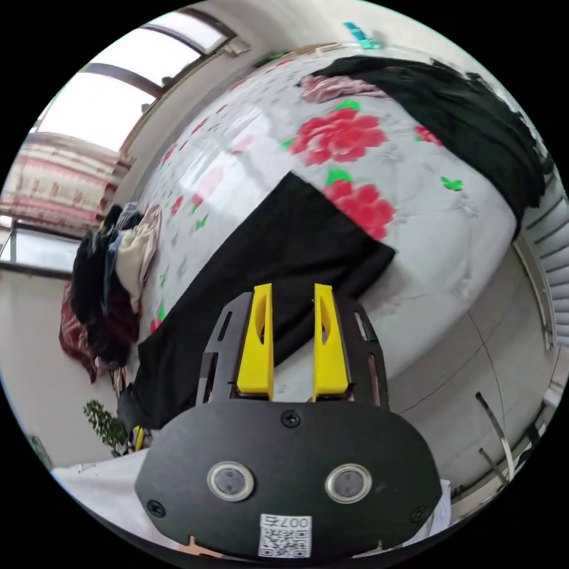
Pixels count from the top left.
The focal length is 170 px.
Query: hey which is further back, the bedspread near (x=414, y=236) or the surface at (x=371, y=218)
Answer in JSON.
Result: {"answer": "surface at (x=371, y=218)"}
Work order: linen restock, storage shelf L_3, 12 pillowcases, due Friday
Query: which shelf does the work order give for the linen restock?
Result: The work order gives shelf L_3.
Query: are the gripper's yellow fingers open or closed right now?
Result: The yellow fingers are open, with a gap between them.
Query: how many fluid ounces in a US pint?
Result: 16 US fluid ounces
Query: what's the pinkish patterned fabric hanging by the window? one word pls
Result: Curtain
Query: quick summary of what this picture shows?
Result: A gripper with yellow fingers is over a white floral-patterned bed with a black garment laid across it and more clothes around the edges.
